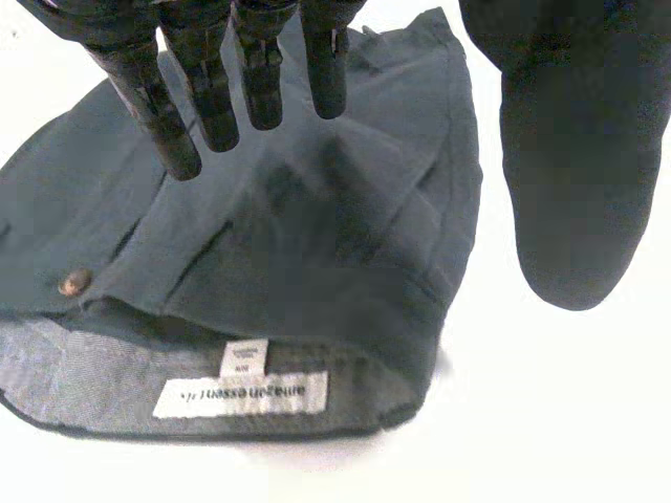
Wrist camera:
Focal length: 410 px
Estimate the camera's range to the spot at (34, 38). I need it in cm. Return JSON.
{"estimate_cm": 61.0}
